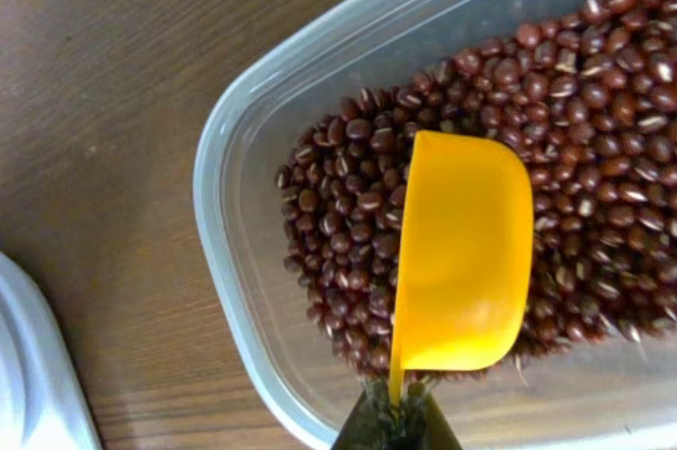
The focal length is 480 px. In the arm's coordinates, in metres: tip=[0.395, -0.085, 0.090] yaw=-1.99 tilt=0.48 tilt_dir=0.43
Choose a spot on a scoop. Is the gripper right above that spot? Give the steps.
Scoop: at (445, 336)
Where the gripper would land: (495, 292)
Error right in the image ≈ 0.006 m (measured in the arm's xy plane; from this camera angle, the point appears left of the landing spot)
Error up in the image ≈ 0.013 m (measured in the arm's xy plane; from this camera angle, the point appears below the landing spot)
Image right, in the arm's axes = (cos(yaw), sin(yaw)) = (cos(-1.99), sin(-1.99)) = (-0.407, -0.913)
Image up, in the arm's axes = (-sin(yaw), cos(yaw)) = (0.913, -0.407)
Move = error right × image right + error up × image up = 0.006 × (-0.407, -0.913) + 0.013 × (0.913, -0.407) = (0.009, -0.011) m
Target = tip + move = (0.395, -0.085) + (0.009, -0.011) = (0.404, -0.096) m
Distance to move = √(0.009² + (-0.011)²) = 0.014 m
Lined up (within 0.02 m)? 0.014 < 0.02, so yes
